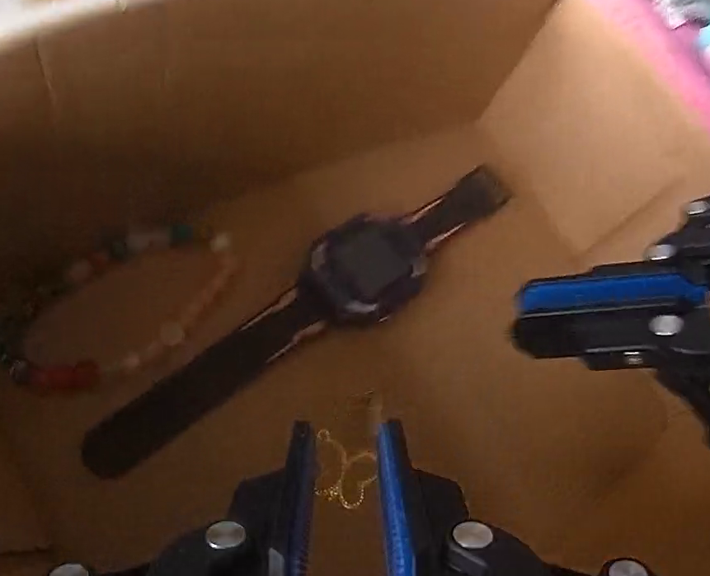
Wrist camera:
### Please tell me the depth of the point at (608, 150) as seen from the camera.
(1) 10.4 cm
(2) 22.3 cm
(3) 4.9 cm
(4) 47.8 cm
2

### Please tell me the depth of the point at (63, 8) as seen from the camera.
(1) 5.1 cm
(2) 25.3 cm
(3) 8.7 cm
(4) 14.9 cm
2

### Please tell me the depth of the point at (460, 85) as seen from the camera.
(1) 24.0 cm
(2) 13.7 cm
1

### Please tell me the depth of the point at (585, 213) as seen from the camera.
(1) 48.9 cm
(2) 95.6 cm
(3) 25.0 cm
3

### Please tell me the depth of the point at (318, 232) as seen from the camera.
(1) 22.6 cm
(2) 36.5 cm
1

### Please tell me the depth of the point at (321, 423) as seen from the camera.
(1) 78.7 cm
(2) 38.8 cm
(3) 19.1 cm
3

